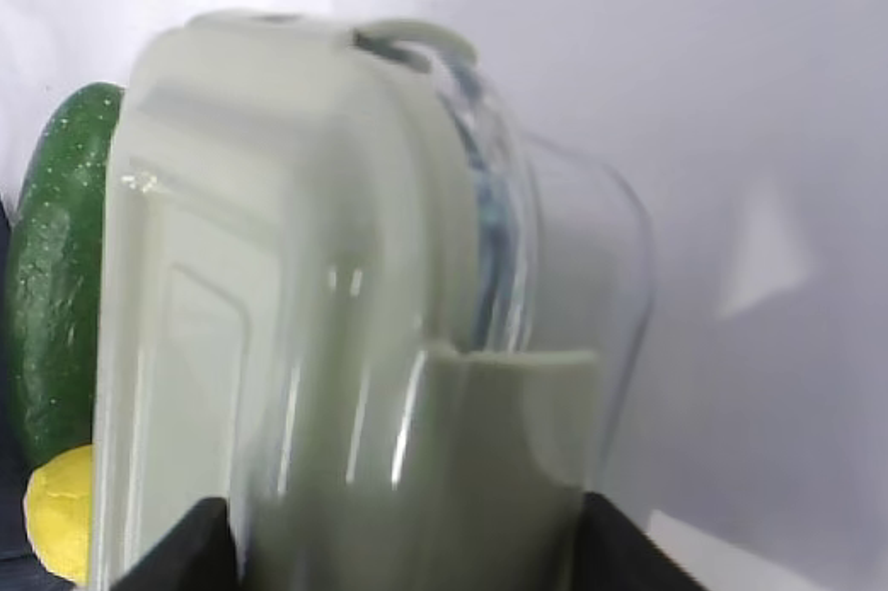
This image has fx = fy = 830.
Q1. If I wanted my jaws lined up with the cucumber, how far would I slide sideways? I need it in millimeters.
A1. The side-to-side move that centers the gripper on the cucumber is 110 mm to the left.

Q2. Measured only along the gripper's pointing direction, how far away from the fingertips is the cucumber? I need it in millimeters.
A2. The cucumber lies ahead of the gripper tips, along the gripper axis, by 174 mm.

